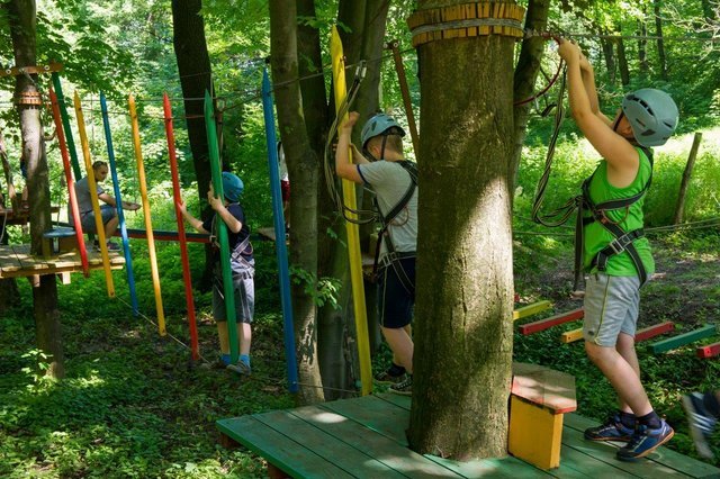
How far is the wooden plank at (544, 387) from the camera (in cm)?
335.0
